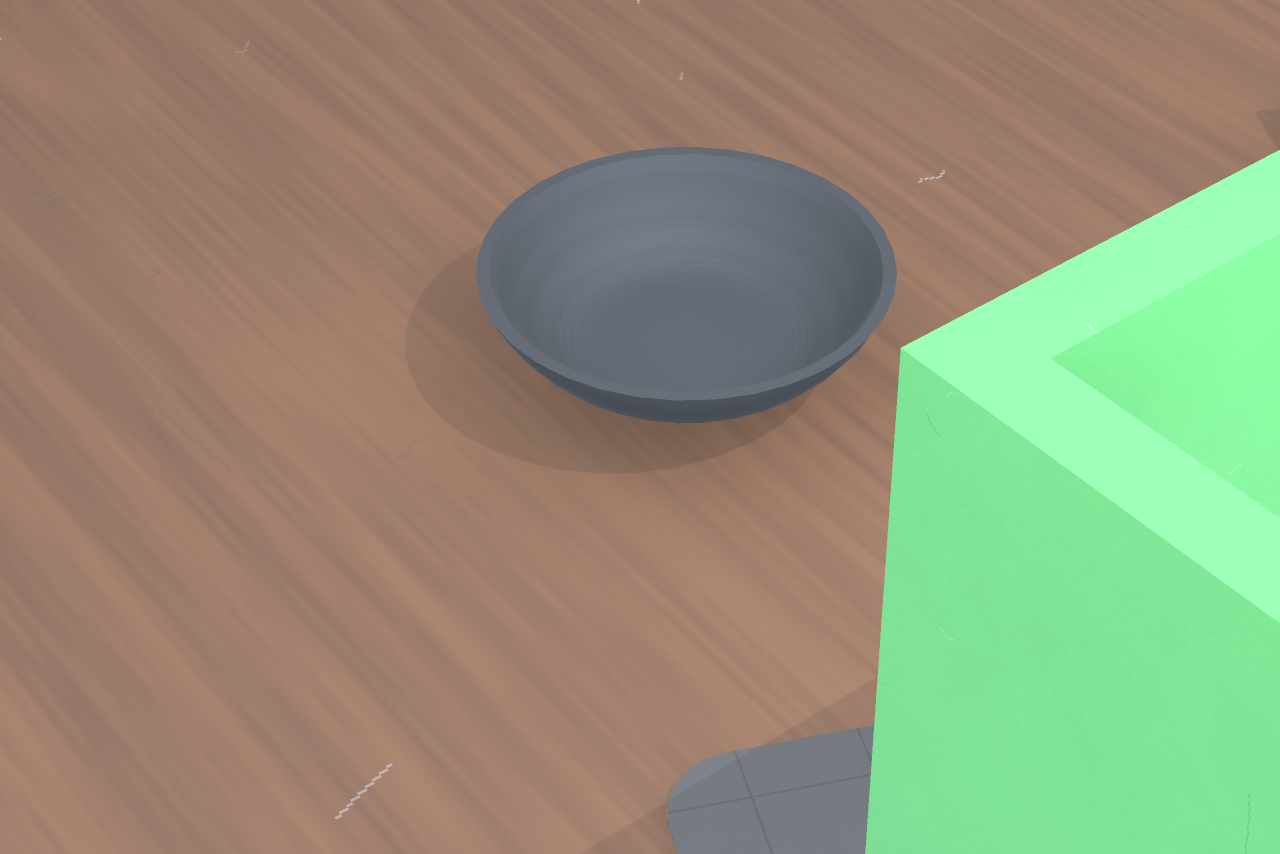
Range to the bowl at (686, 281) (cm)? Tell me briefly. The camera is 64.3 centimetres from the bowl at (686, 281).
Estimate how far from the lens pixel (860, 783) is. Report lengths in cm. Tell me briefly. Estimated at 52.6 centimetres.
How far does the camera sit from pixel (1125, 303) (cm)? Tell me briefly. It's 36.3 centimetres away.
What's the distance to pixel (715, 197) from the camera position (cm)? Tell me briefly. The depth is 64.8 centimetres.
how far away is pixel (1034, 811) from pixel (507, 353)
Report lengths in cm. Tell me briefly. 27.6 centimetres
Estimate the distance that separates the bowl at (686, 281) and pixel (860, 783). Report lengths in cm. Tell me briefly. Approximately 15.9 centimetres.
What's the depth of pixel (1262, 107) in this frame (cm)? Tell me briefly. About 70.4 centimetres from the camera.
What's the z-distance of pixel (507, 353) from the camera (cm)? Tell me briefly. Pixel (507, 353) sits about 62.9 centimetres away.
